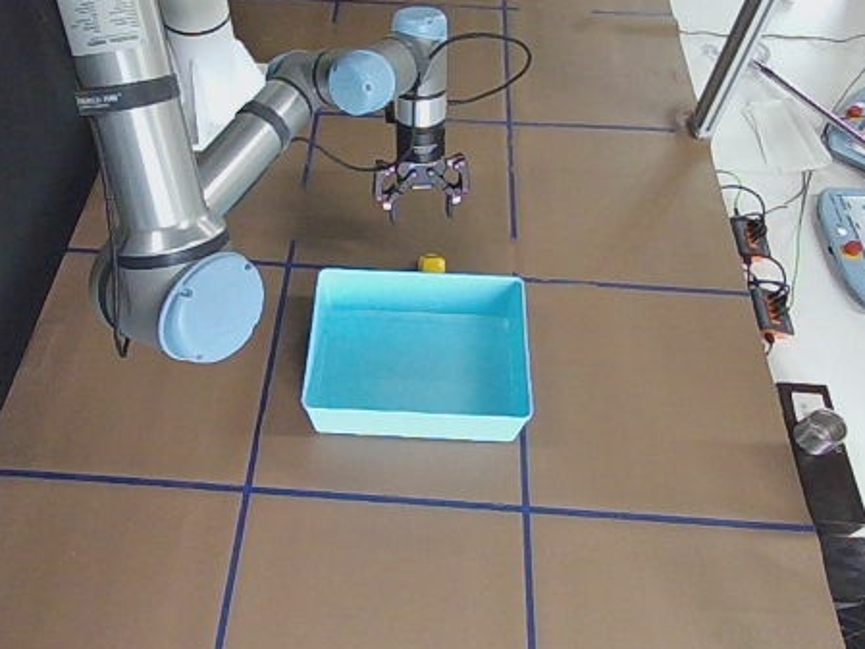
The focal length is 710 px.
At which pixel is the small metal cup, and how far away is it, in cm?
(817, 432), 108.3 cm
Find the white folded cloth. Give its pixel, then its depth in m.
(777, 133), 1.592 m
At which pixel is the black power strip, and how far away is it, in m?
(773, 318), 1.276 m
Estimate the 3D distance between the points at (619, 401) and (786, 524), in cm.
27.4
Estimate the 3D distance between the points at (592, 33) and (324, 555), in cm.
129.5
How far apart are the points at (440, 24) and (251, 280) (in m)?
0.457
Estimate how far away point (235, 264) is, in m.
0.709
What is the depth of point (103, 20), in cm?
61.1
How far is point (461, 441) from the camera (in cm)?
106.3
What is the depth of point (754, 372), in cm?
113.3
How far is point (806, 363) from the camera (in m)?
1.262
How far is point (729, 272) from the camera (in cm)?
124.6
